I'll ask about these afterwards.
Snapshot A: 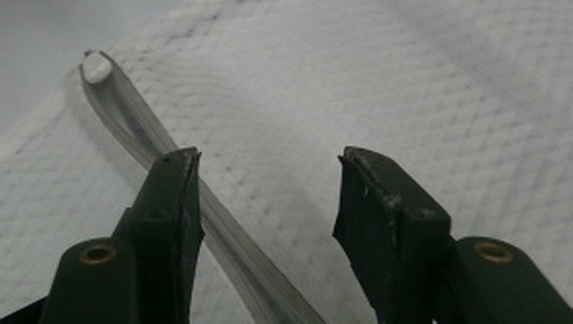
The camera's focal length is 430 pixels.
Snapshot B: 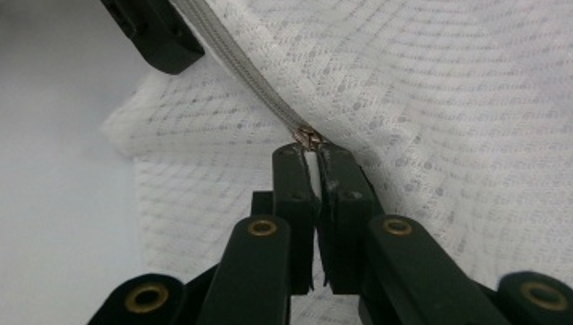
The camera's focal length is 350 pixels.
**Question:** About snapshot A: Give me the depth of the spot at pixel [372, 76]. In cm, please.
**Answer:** 16.5 cm

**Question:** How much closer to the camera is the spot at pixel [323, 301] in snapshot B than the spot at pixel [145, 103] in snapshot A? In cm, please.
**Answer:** 4.4 cm

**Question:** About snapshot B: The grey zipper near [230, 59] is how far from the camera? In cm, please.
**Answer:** 11.4 cm

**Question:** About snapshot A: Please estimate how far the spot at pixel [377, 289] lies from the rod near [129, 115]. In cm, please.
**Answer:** 11.6 cm

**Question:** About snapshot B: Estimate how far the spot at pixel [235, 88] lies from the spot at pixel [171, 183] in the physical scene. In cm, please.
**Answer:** 5.0 cm

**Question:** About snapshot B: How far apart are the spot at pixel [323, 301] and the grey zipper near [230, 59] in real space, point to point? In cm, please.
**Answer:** 8.5 cm

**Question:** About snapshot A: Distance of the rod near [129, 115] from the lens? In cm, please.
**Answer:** 16.0 cm

